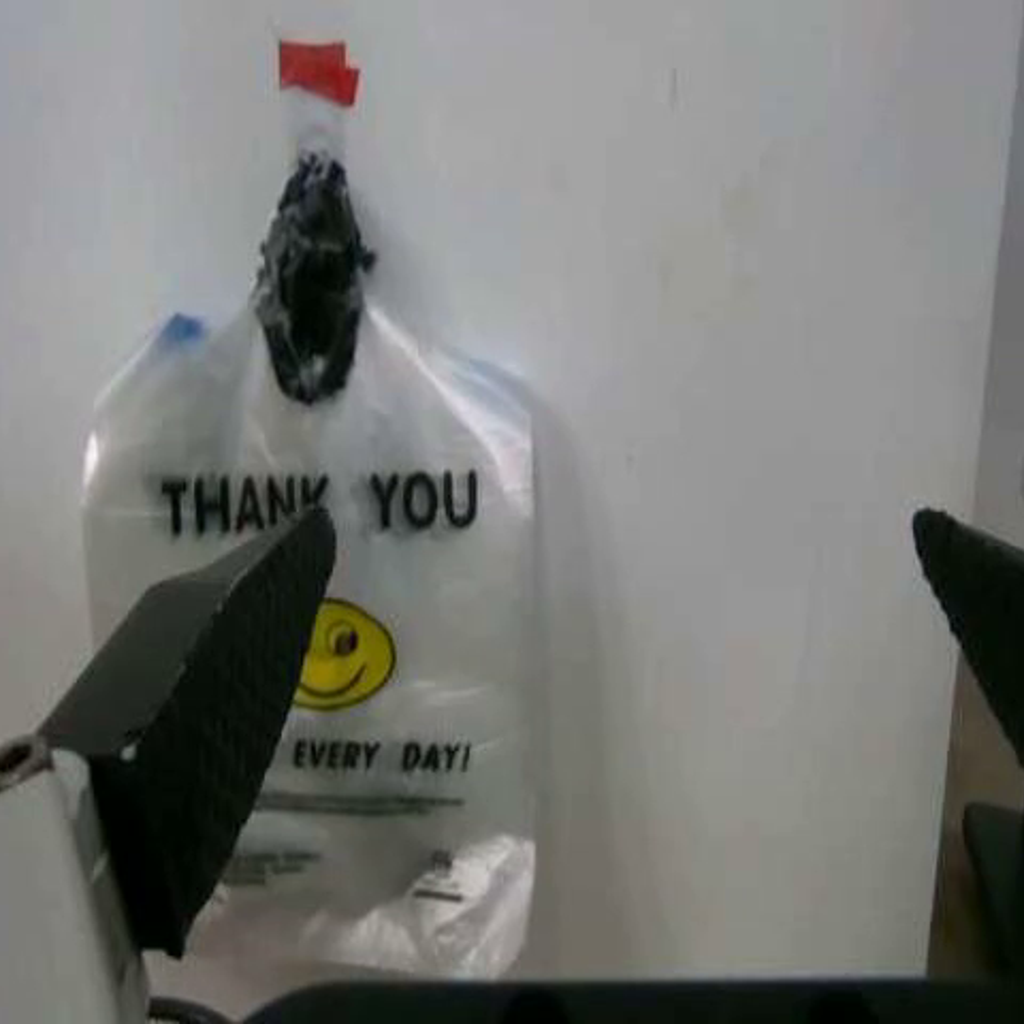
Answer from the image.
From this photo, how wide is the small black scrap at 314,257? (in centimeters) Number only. 7.5
